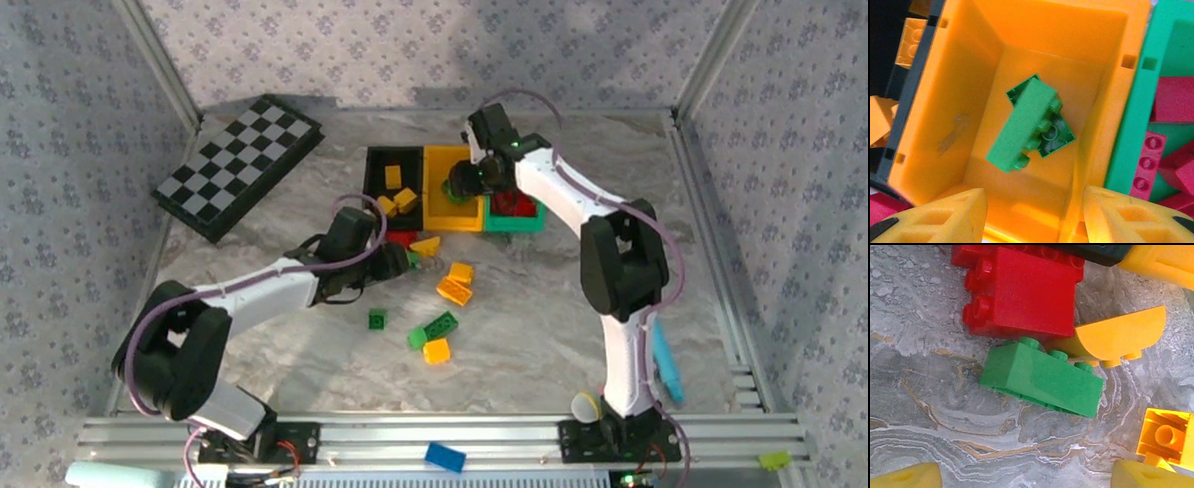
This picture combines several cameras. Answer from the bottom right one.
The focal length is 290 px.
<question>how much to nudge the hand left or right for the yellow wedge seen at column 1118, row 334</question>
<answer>4.5 cm to the right</answer>
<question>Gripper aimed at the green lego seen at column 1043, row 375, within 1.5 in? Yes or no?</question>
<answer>yes</answer>
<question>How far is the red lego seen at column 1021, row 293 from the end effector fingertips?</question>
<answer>7.0 cm</answer>
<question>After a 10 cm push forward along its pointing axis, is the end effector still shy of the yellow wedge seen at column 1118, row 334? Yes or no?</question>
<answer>no</answer>
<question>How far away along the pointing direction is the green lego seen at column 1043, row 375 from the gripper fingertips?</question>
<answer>4.1 cm</answer>
